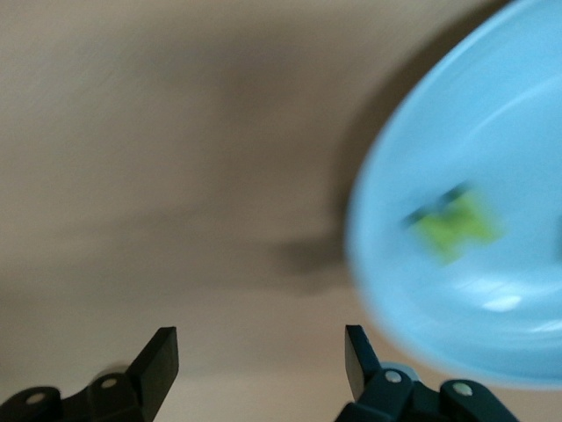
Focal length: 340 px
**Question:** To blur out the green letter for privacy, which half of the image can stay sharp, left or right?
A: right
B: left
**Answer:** B

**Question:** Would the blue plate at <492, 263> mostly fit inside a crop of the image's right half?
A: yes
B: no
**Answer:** A

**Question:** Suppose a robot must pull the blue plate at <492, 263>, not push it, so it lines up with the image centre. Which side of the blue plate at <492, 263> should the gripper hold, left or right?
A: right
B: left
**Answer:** B

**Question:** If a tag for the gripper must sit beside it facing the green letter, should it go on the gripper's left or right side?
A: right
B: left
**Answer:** A

